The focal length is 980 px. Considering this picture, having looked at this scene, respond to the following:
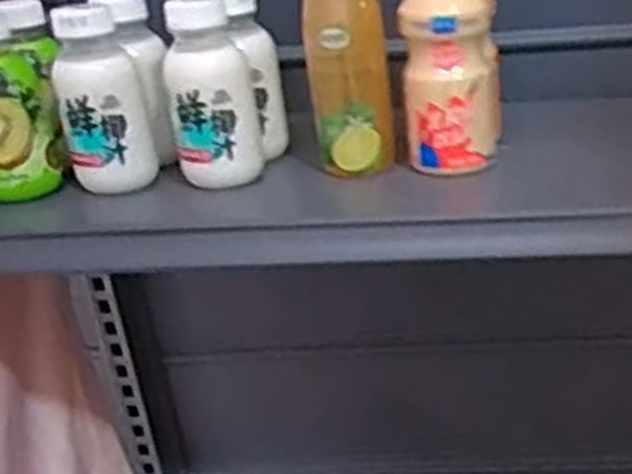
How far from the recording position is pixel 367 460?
3.648 ft

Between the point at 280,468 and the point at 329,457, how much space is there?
0.057 m

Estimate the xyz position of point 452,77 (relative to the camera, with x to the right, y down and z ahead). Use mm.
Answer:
(96, -110, 690)

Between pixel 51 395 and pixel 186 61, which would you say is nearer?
pixel 186 61

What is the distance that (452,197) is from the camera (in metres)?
0.804

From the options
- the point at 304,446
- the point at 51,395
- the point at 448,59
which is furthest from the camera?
the point at 304,446

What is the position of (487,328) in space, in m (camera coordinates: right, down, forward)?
(0.190, 0.101, 1.060)

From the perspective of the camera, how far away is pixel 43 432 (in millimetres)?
899

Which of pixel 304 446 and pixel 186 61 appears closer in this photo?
pixel 186 61

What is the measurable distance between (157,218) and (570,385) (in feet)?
1.805

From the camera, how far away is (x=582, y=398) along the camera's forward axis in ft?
3.489

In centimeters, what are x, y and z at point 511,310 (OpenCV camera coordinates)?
(21.5, 7.9, 105.1)

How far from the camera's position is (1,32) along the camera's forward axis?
0.751 meters

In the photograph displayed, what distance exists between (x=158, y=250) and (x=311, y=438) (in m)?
0.490

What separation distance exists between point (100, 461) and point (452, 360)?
380 mm

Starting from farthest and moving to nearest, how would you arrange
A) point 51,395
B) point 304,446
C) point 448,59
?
point 304,446 > point 51,395 > point 448,59

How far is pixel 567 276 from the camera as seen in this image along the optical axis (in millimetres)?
1027

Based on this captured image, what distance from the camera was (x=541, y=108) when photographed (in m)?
0.825

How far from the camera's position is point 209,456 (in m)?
1.118

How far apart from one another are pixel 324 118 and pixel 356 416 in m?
0.478

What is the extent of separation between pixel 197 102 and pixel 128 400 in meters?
0.467

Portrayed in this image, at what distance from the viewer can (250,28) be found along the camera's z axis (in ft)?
2.527
